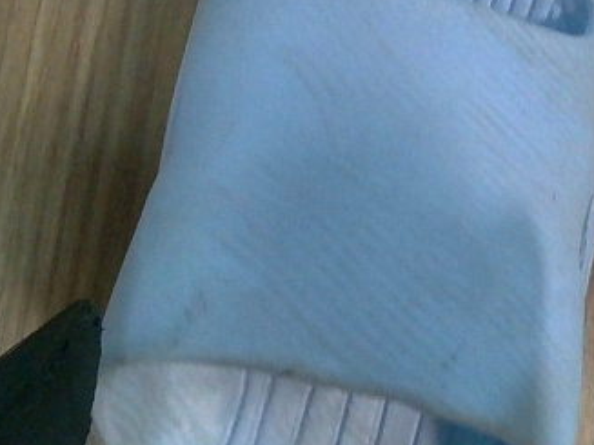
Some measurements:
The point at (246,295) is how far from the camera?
Somewhere near 116 mm.
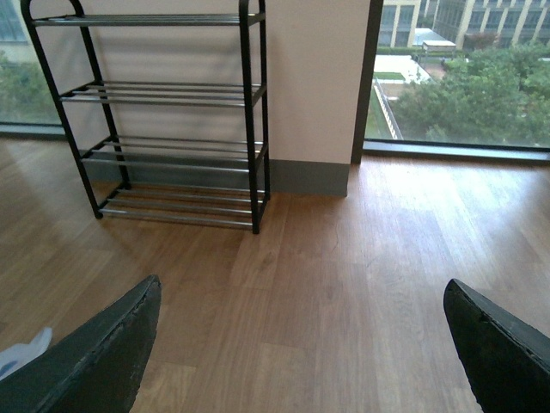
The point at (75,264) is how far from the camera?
Somewhere near 873 mm.
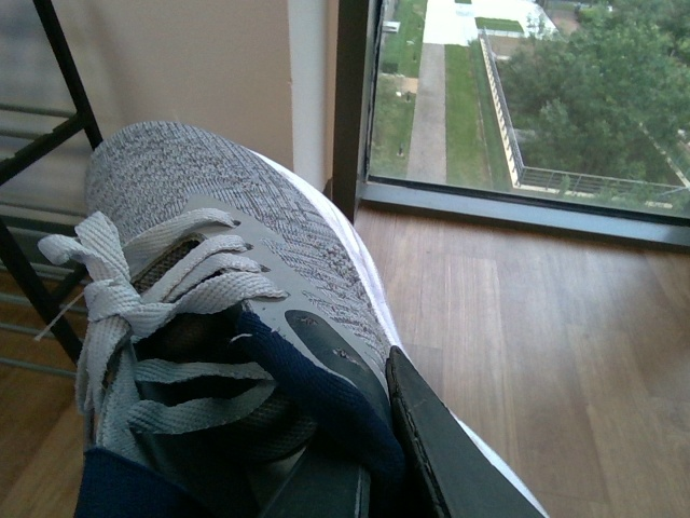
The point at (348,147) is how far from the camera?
Somewhere near 775 mm.
